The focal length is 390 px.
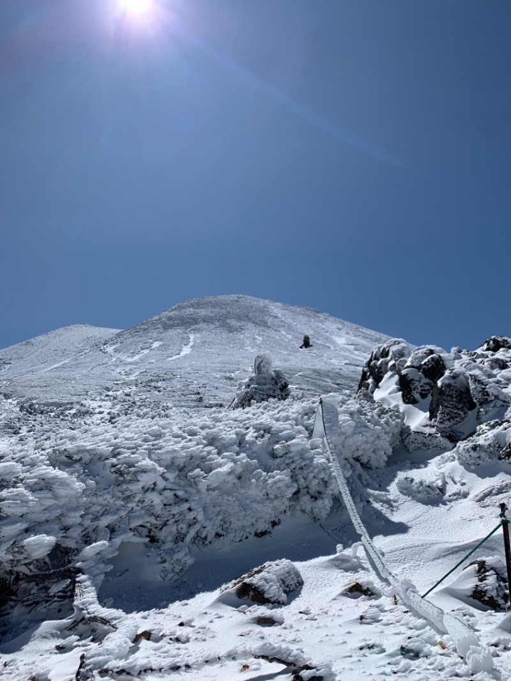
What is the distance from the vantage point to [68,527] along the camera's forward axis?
6.18 m

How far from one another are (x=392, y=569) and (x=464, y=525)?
212 centimetres

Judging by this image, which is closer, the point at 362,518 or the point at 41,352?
the point at 362,518

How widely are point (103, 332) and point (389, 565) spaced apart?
72981 mm

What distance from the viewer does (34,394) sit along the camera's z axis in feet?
75.8

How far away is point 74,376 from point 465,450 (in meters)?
28.7

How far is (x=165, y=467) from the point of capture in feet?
24.5

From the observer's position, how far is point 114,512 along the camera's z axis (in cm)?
659

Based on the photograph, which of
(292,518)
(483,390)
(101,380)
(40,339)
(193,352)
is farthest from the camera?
(40,339)

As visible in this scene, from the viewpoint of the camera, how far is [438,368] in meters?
13.0

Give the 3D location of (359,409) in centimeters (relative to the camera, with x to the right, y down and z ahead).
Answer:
(284, 190, 1077)

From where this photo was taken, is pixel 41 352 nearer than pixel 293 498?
No

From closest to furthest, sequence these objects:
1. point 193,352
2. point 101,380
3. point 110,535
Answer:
point 110,535 → point 101,380 → point 193,352

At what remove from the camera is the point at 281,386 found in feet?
50.9

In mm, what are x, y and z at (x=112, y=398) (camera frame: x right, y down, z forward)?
(-8426, 3412, 23219)

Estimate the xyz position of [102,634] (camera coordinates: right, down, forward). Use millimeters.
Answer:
(-1870, 3587, 4809)

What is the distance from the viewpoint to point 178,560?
6.46 m

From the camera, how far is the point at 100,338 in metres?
63.2

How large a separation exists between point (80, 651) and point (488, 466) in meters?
8.45

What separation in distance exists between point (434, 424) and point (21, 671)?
34.5 ft

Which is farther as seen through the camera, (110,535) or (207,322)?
(207,322)

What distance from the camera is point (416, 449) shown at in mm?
10930

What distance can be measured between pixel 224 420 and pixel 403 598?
546 centimetres
